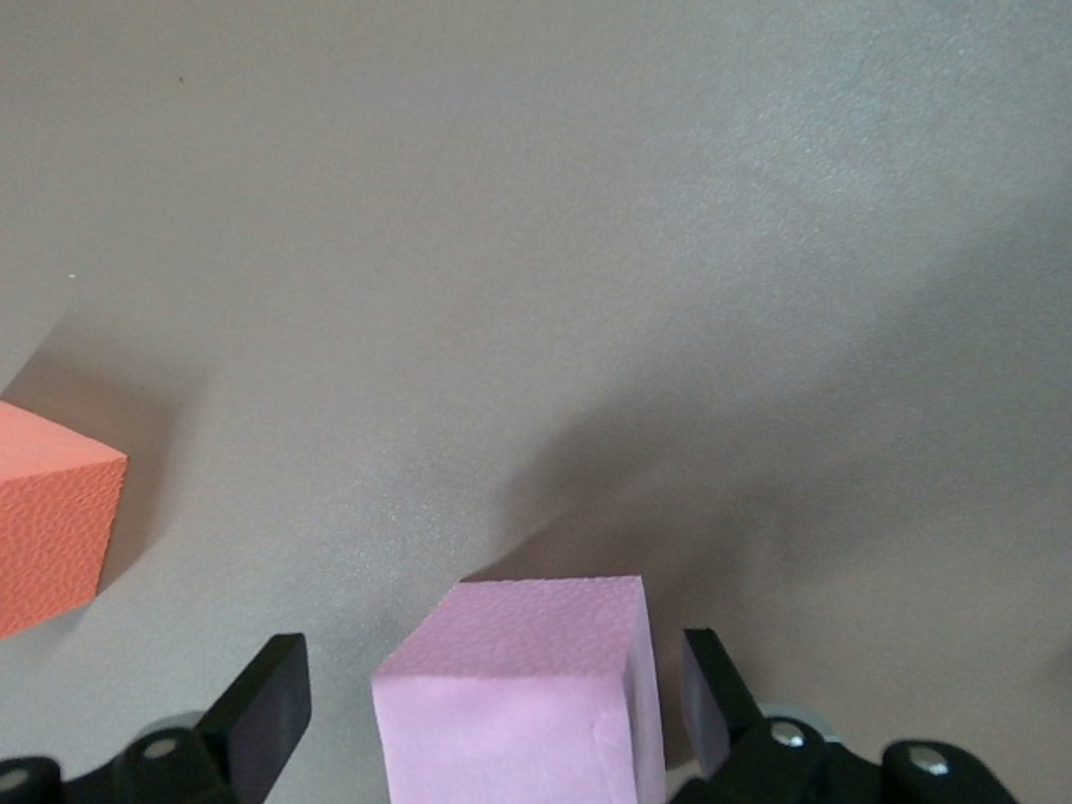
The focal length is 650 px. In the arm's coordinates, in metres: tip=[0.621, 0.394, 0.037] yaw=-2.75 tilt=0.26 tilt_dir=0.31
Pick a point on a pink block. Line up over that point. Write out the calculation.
Pink block: pixel (520, 699)
Spot straight below the gripper: (497, 640)
Offset right in the picture ≈ 0.014 m
Offset up in the picture ≈ -0.001 m
Picture right, in the arm's axes = (cos(yaw), sin(yaw)) = (cos(-2.75), sin(-2.75)) = (-0.924, -0.382)
Picture up, in the arm's axes = (-sin(yaw), cos(yaw)) = (0.382, -0.924)
Move = offset right · picture right + offset up · picture up = 0.014 · (-0.924, -0.382) + (-0.001) · (0.382, -0.924) = (-0.013, -0.004) m
Goal = tip + move = (0.621, 0.394) + (-0.013, -0.004) = (0.608, 0.390) m
Length of the move = √((-0.013)² + (-0.004)²) = 0.014 m
Already lined up (within 0.02 m)? 0.014 < 0.02, so yes
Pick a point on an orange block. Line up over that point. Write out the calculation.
Orange block: pixel (61, 478)
Spot straight below the gripper: (497, 640)
Offset right in the picture ≈ -0.140 m
Offset up in the picture ≈ 0.035 m
Picture right, in the arm's axes = (cos(yaw), sin(yaw)) = (cos(-2.75), sin(-2.75)) = (-0.924, -0.382)
Picture up, in the arm's axes = (-sin(yaw), cos(yaw)) = (0.382, -0.924)
Move = offset right · picture right + offset up · picture up = -0.140 · (-0.924, -0.382) + 0.035 · (0.382, -0.924) = (0.143, 0.021) m
Goal = tip + move = (0.621, 0.394) + (0.143, 0.021) = (0.764, 0.415) m
Length of the move = √(0.143² + 0.021²) = 0.145 m
Already lined up (within 0.02 m)? 0.145 ≥ 0.02, so no
